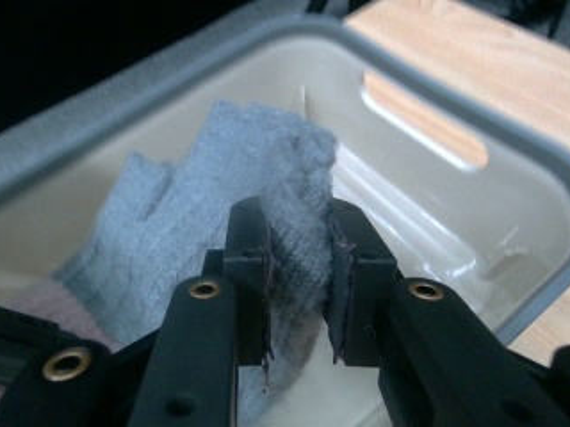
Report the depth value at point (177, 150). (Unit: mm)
Along the camera's viewing axis, point (177, 150) is 236 millimetres out.

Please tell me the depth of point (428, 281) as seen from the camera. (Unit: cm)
The camera is separated from point (428, 281) by 8 centimetres.

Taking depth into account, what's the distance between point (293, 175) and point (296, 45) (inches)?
The distance from point (293, 175) to point (296, 45) is 7 inches.

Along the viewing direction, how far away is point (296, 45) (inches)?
The distance from the camera to point (296, 45) is 9 inches.

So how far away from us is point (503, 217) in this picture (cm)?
Along the camera's viewing axis, point (503, 217) is 20 centimetres out.

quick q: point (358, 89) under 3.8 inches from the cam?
no

